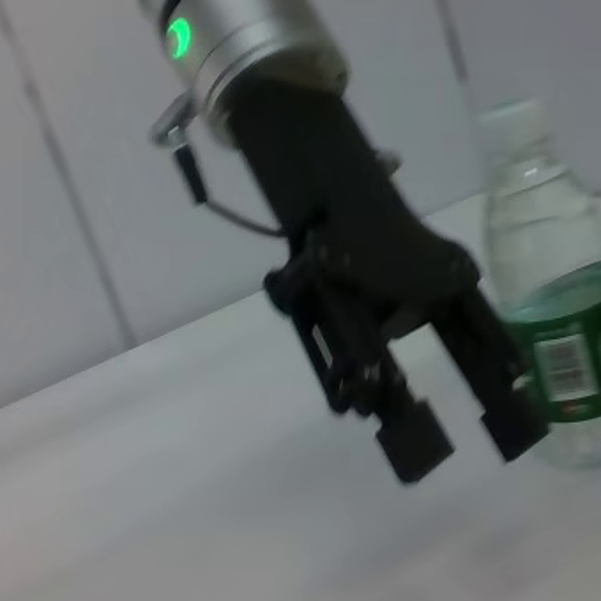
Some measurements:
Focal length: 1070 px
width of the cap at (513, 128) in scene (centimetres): 2.1
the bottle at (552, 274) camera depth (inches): 19.3
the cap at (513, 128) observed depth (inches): 18.9
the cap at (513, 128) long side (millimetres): 30
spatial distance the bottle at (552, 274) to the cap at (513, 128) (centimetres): 6.9
